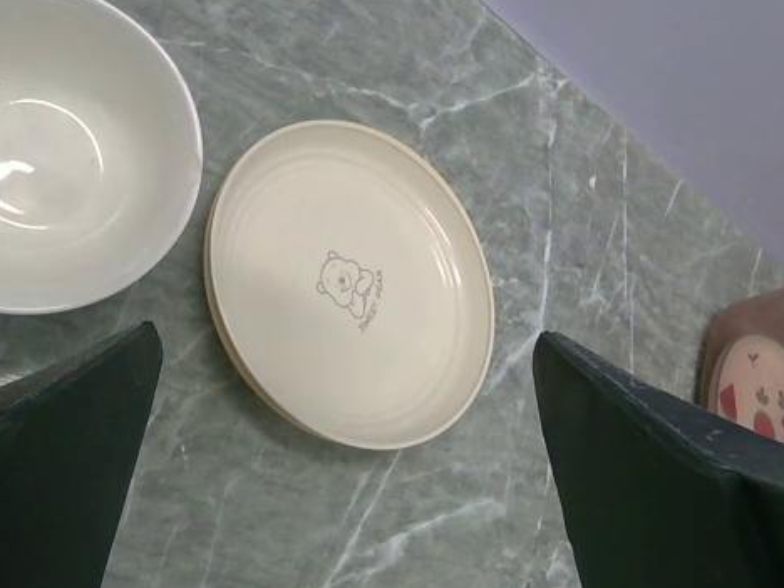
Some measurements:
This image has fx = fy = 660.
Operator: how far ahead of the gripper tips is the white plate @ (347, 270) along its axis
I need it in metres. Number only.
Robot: 0.172
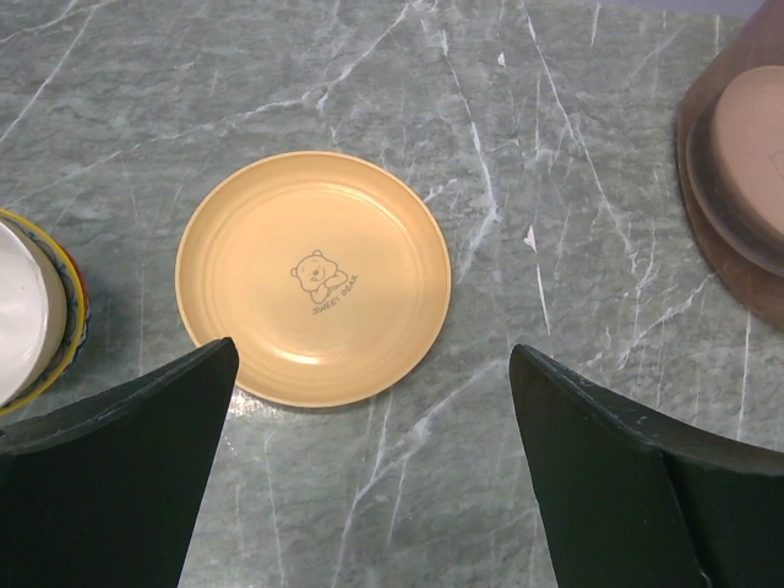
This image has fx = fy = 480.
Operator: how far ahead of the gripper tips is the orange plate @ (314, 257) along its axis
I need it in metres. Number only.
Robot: 0.182
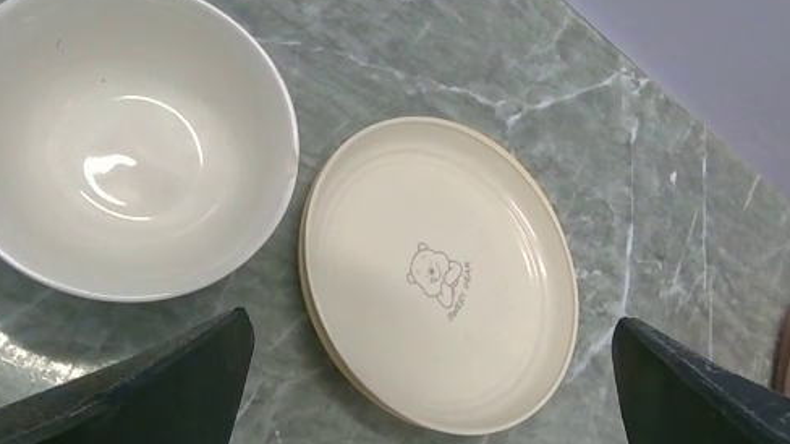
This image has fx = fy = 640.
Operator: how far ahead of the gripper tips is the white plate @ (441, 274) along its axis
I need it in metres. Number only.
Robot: 0.164
